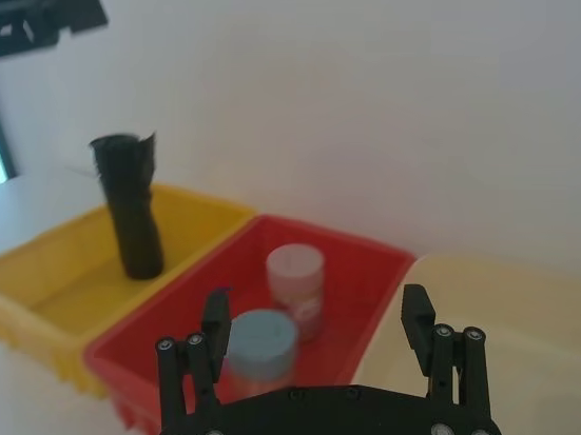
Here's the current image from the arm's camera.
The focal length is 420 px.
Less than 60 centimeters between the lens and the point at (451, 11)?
yes
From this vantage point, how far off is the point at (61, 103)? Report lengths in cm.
It's about 67.7 centimeters away.
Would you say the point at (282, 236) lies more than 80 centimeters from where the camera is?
no
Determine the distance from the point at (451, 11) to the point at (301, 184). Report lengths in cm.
That's roughly 24.6 centimeters.
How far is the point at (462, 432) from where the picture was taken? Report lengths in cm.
About 10.0 centimeters.
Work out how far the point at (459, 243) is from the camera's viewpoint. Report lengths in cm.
The point at (459, 243) sits about 44.9 centimeters away.
